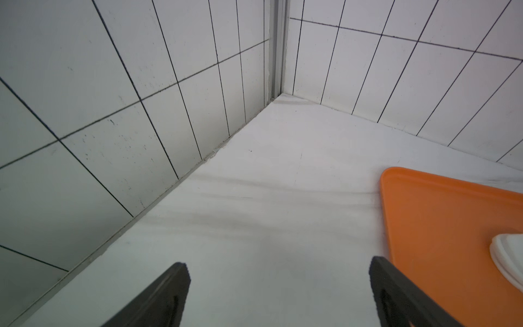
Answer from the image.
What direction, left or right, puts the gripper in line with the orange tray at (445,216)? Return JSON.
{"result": "right"}
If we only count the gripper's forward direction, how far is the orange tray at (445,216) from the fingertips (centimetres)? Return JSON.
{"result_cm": 12.9}
